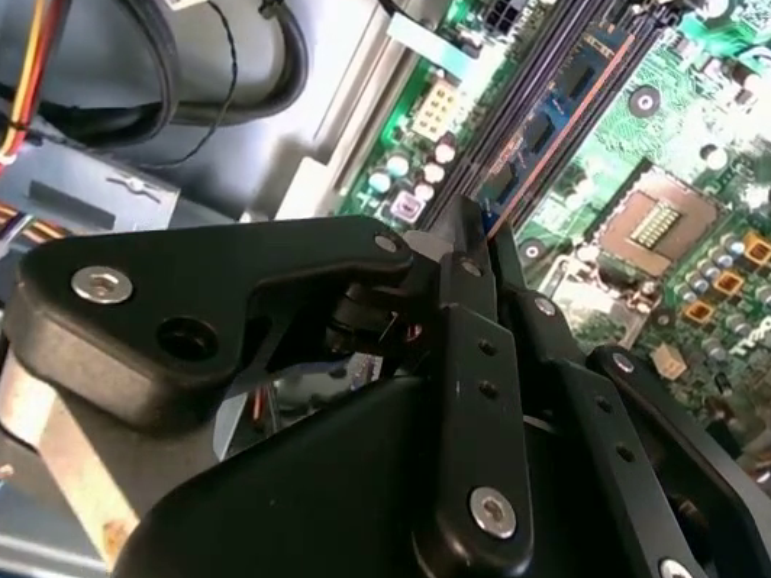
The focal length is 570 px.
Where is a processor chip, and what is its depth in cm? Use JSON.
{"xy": [658, 218], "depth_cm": 23.8}
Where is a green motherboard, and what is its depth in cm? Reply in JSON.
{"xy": [722, 228], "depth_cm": 24.3}
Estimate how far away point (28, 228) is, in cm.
21.2
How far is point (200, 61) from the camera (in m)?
0.216
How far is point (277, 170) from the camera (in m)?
0.241
